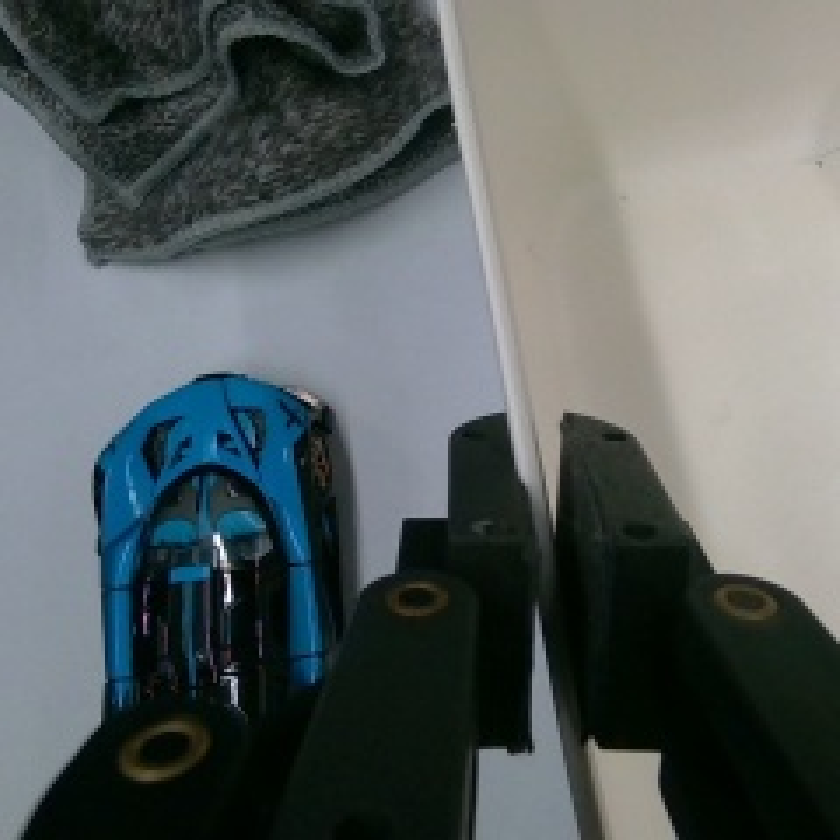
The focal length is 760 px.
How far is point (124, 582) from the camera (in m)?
0.213
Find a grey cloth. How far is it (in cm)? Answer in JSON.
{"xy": [246, 113], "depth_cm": 23.6}
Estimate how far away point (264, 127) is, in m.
0.231
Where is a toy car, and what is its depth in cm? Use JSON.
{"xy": [218, 512], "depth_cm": 21.5}
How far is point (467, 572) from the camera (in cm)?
7.8
